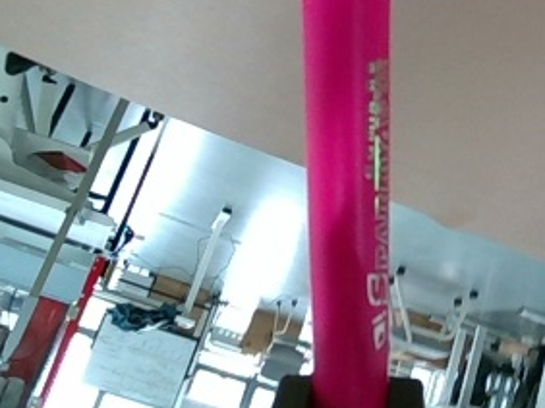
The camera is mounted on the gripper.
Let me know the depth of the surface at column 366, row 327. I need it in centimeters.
approx. 13.9 centimeters
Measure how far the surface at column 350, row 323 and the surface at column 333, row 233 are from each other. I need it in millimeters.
approx. 18 millimeters
